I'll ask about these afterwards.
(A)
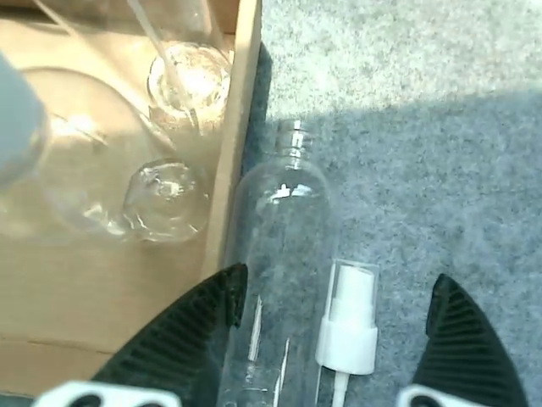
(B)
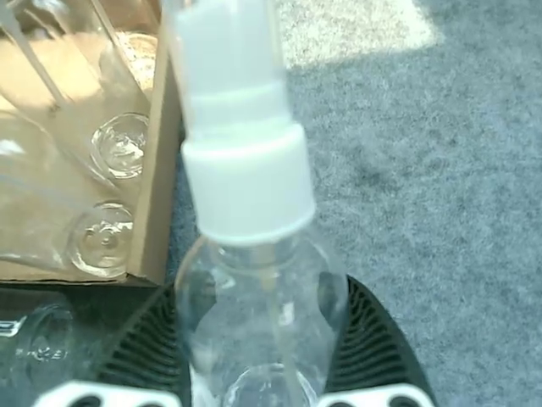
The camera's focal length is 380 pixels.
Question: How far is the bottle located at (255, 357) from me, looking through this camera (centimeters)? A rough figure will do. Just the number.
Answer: 10

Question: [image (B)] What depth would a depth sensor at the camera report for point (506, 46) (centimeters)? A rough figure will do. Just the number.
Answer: 22

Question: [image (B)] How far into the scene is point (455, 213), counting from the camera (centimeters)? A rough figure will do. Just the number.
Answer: 19

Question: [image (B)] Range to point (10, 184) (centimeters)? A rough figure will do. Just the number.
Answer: 19

